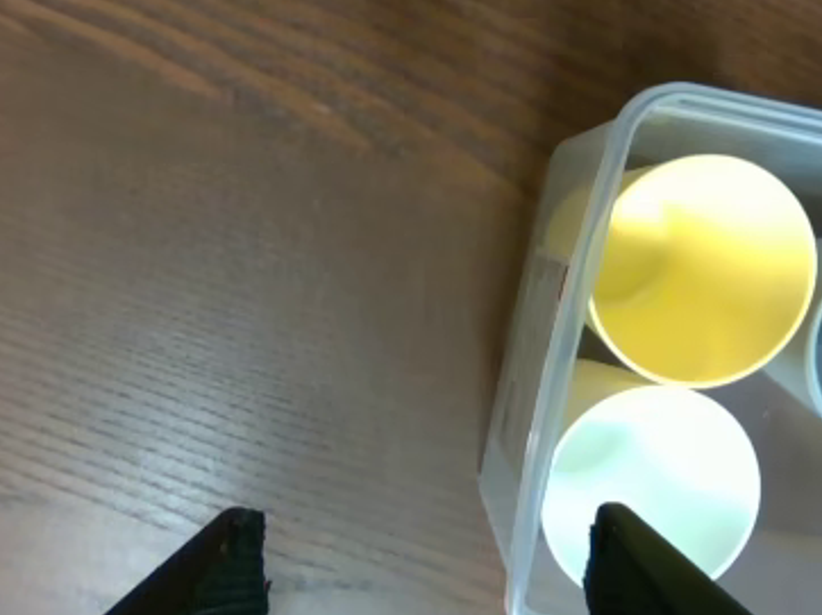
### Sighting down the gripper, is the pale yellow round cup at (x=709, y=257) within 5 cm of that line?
No.

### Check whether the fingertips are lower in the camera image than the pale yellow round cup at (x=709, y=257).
Yes.

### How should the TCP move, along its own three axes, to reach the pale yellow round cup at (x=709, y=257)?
Right 11.6 cm, down 4.5 cm and forward 19.0 cm.

